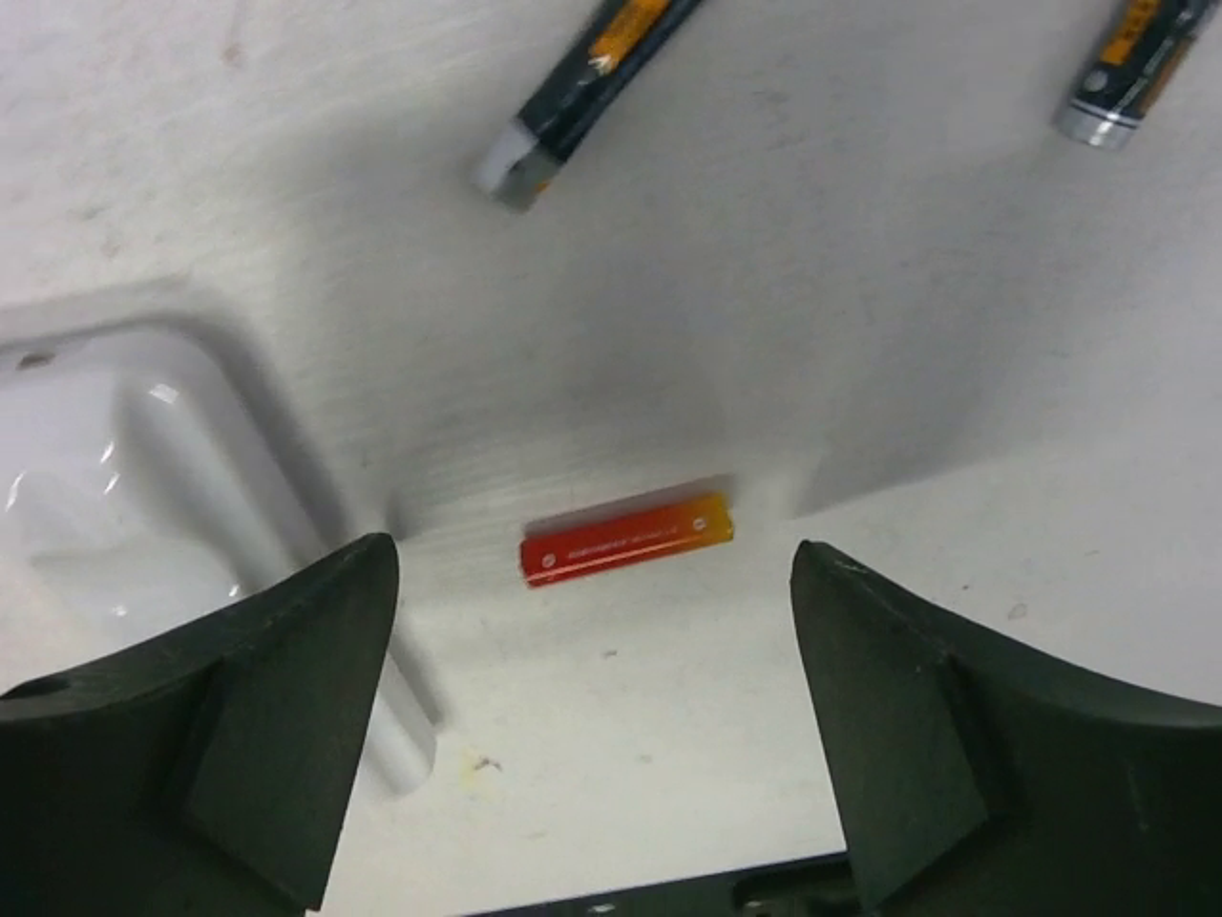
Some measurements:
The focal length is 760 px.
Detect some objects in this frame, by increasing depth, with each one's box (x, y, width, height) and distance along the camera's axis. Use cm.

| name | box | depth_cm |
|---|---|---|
| white plastic object | [472, 118, 66, 79] | 9.7 |
| white plastic object | [0, 327, 435, 466] | 11.6 |
| red orange eraser | [519, 493, 214, 95] | 14.7 |

